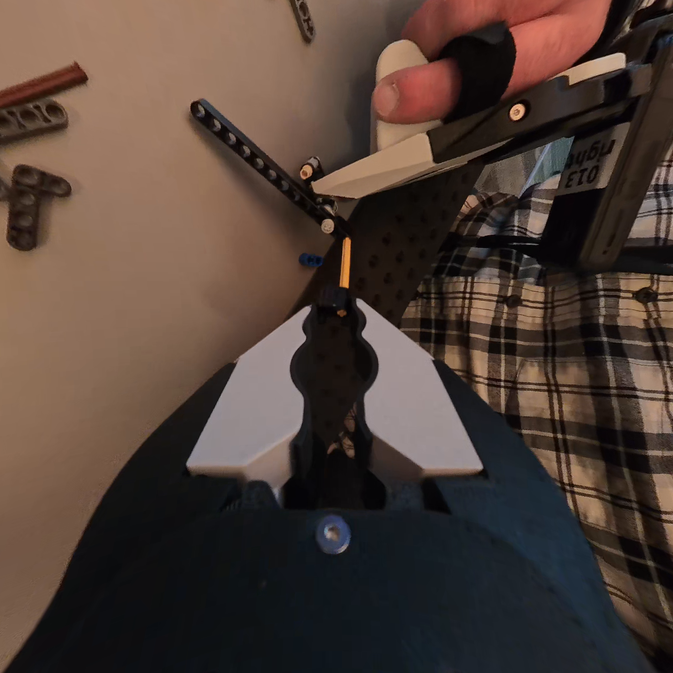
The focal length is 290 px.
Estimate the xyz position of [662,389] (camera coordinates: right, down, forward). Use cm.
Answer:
(22.1, 3.6, 19.6)

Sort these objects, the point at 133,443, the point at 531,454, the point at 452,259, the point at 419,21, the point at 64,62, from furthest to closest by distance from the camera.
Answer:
1. the point at 452,259
2. the point at 133,443
3. the point at 419,21
4. the point at 64,62
5. the point at 531,454

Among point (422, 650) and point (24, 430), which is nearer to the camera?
point (422, 650)

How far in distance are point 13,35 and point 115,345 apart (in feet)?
0.389

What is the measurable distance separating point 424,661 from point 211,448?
5.3cm

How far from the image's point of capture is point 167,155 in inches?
5.37

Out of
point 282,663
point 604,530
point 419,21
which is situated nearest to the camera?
point 282,663

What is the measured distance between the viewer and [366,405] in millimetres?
78

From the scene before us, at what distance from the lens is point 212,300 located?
0.553 ft

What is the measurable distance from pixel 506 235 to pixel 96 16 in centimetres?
31.0

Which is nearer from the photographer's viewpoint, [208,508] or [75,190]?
[208,508]

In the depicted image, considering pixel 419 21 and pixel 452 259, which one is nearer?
pixel 419 21

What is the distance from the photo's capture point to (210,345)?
0.175 metres

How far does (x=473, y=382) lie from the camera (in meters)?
0.257

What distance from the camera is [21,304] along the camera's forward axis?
4.68 inches

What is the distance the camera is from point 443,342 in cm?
27.1

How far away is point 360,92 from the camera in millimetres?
193

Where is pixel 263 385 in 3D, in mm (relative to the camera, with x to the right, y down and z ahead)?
(-22, 14, 85)

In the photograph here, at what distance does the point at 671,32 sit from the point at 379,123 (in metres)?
0.138

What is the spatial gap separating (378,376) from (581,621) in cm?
5.9

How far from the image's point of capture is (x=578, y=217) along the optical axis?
16.9cm

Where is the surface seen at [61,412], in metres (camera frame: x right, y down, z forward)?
(-0.132, 0.036, 0.137)

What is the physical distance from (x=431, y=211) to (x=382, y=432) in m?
0.231
